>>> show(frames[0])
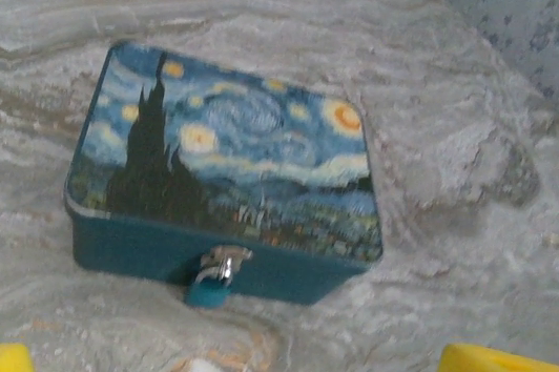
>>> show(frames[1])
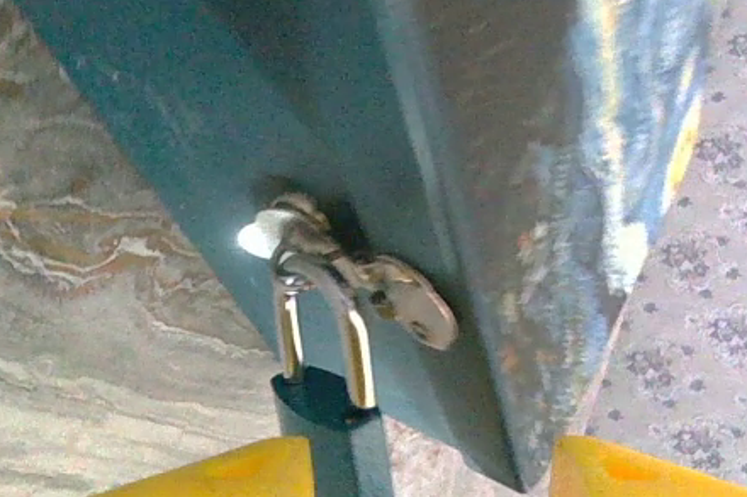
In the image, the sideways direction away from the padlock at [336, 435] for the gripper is right.
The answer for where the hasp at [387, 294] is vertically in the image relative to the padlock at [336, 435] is up.
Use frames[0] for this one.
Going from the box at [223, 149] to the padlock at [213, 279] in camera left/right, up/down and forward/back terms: 0.2 inches to the left, 3.0 inches down and 0.4 inches forward.
